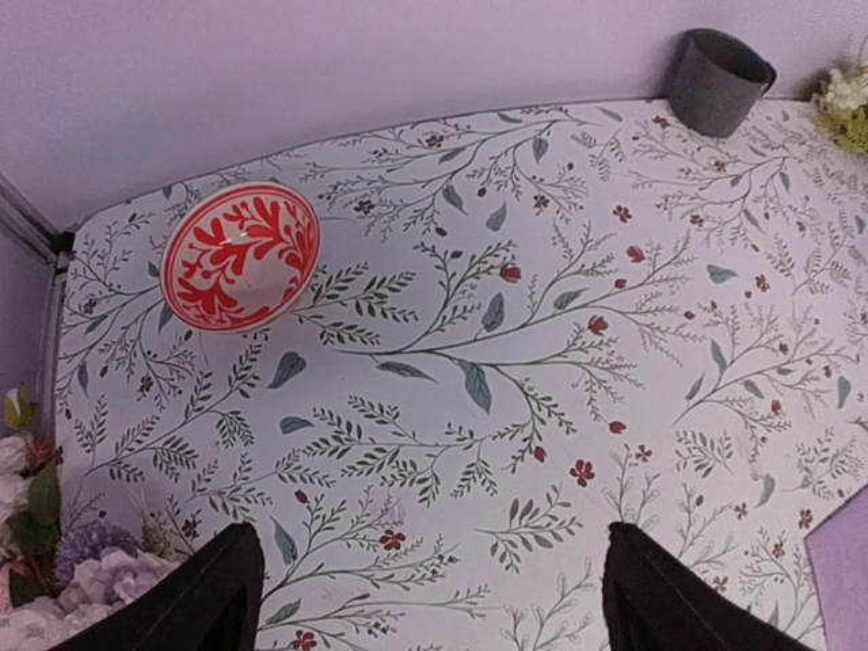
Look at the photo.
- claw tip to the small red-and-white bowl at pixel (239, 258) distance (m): 0.290
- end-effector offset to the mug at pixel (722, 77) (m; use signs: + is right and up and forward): [0.267, 0.147, 0.329]
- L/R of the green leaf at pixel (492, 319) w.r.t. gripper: right
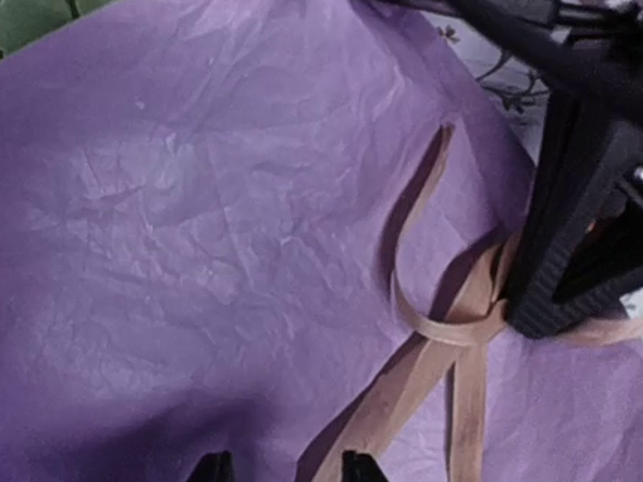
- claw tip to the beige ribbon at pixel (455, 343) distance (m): 0.076
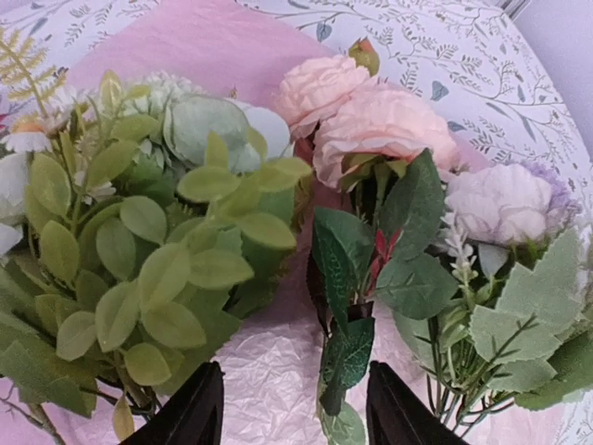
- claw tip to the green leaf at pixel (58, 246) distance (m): 0.087
